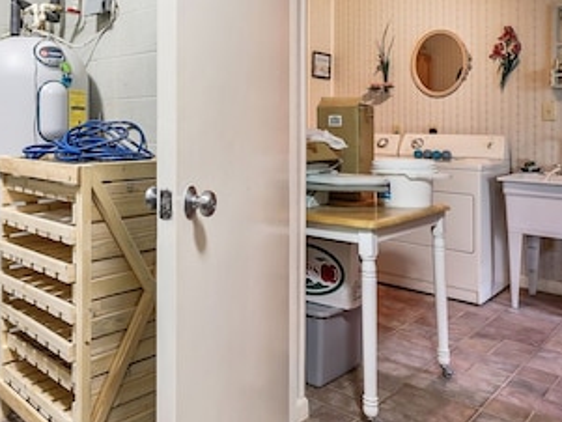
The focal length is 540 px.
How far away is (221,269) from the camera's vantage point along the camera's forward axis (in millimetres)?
1368

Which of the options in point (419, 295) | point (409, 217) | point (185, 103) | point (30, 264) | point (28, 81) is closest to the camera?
point (185, 103)

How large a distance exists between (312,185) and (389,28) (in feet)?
9.39

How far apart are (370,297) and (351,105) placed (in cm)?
95

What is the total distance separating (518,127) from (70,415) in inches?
148

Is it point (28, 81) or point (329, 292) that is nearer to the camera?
point (28, 81)

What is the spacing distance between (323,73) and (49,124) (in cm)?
337

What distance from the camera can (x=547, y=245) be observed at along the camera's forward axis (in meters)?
4.38

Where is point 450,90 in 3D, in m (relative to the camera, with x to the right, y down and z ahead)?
(1.29, -0.98, 4.60)

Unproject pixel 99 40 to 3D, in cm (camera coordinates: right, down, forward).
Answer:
(-87, -83, 243)

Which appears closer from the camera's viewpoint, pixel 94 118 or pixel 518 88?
pixel 94 118

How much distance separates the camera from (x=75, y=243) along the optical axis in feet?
5.18

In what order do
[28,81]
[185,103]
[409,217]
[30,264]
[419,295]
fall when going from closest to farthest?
[185,103], [30,264], [28,81], [409,217], [419,295]

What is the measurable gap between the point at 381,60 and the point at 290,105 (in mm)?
3190

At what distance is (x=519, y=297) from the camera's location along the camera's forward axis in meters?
4.19

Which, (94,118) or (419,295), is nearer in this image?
(94,118)

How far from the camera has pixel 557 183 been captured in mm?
3751

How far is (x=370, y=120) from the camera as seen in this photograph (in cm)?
284

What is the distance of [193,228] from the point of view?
122cm

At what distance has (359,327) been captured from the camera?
9.41ft

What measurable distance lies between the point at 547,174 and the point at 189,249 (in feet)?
11.3

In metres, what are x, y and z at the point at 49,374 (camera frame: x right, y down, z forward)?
(-0.78, 0.55, 1.78)

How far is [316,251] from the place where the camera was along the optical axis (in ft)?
8.57
